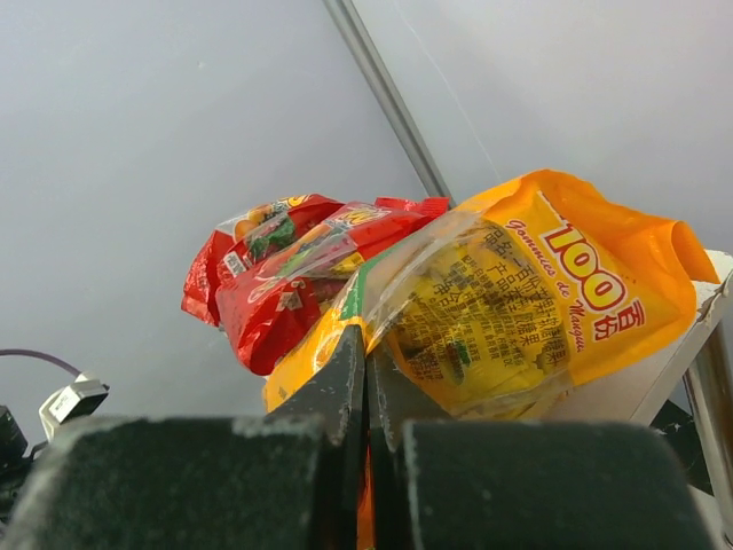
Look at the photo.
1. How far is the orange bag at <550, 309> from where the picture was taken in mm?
135
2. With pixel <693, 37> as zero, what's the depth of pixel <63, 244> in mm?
445
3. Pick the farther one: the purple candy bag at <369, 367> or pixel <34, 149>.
not visible
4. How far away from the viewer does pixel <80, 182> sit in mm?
656
